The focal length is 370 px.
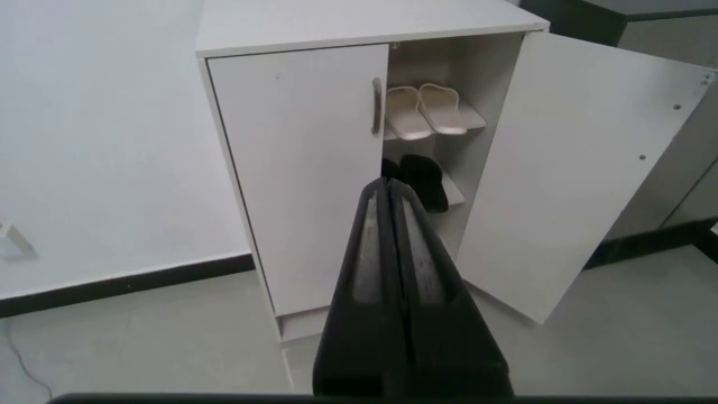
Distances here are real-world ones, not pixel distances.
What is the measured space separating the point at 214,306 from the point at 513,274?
798 mm

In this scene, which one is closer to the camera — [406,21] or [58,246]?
[406,21]

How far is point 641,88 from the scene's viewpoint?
0.504 meters

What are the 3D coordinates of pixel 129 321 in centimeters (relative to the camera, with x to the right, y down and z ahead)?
(-62.1, 31.7, 100.6)

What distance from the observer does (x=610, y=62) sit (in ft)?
1.679

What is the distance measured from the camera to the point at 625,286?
1146 millimetres

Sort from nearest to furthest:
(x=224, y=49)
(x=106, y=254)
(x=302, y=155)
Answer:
(x=224, y=49) < (x=302, y=155) < (x=106, y=254)

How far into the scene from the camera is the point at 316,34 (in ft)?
1.562

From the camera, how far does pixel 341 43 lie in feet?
1.563

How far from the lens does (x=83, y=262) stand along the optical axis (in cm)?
96.4

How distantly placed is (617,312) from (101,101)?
4.687 feet

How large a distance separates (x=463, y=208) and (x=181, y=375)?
0.816 meters

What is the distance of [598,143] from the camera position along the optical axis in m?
0.574

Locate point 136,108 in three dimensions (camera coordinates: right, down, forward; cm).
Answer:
(-44.0, -19.6, 73.5)

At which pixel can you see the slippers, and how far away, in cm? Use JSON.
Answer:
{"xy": [433, 109], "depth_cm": 73.0}

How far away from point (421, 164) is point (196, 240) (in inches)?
25.23

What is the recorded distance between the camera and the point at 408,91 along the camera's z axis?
2.423 feet

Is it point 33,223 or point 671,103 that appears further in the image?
point 33,223
